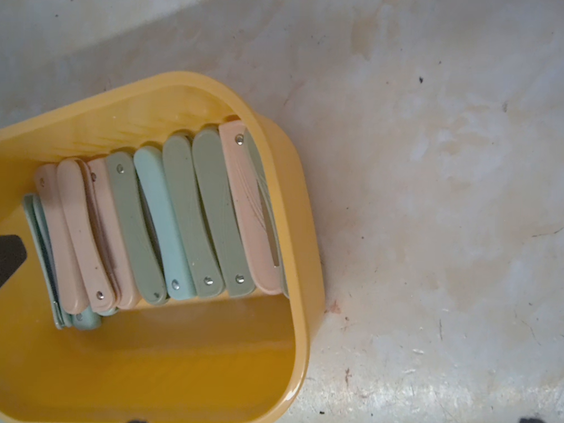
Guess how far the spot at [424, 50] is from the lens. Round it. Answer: 19 centimetres
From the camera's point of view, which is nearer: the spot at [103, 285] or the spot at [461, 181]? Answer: The spot at [461, 181]
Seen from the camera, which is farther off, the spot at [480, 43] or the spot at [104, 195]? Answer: The spot at [104, 195]
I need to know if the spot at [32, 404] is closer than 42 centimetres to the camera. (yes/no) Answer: Yes
